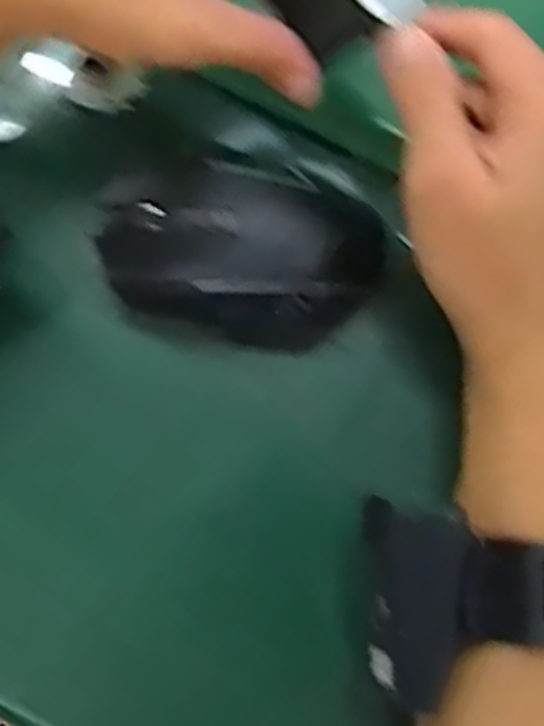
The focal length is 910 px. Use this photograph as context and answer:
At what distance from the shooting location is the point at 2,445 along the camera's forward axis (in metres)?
0.516

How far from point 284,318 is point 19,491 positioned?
0.219m

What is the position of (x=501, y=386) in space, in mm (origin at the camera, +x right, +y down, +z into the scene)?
(82, 8, 329)

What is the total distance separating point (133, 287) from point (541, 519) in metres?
0.177

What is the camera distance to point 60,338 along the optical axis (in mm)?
520

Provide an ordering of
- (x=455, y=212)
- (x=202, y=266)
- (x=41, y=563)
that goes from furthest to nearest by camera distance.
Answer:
(x=41, y=563)
(x=202, y=266)
(x=455, y=212)

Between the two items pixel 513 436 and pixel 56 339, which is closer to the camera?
pixel 513 436

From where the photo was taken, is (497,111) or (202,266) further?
(202,266)

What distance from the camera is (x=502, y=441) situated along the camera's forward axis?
32.7 centimetres

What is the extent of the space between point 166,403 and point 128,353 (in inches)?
1.43

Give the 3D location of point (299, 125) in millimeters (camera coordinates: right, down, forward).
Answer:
(12, -107, 408)

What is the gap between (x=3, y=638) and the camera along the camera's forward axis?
49.1 centimetres

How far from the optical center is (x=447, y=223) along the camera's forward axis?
31.2cm

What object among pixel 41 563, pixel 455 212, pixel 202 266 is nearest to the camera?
pixel 455 212

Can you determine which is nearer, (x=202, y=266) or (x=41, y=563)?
(x=202, y=266)

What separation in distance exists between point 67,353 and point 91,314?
0.026 meters

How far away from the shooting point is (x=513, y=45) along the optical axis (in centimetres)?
31.6

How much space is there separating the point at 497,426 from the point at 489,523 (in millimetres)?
34

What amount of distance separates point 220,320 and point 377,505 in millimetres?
106

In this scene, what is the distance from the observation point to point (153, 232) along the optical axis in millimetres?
363

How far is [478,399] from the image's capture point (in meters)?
0.336

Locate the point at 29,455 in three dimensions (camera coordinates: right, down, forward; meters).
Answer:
(-0.137, 0.052, 0.516)

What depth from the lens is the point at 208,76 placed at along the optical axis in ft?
1.313
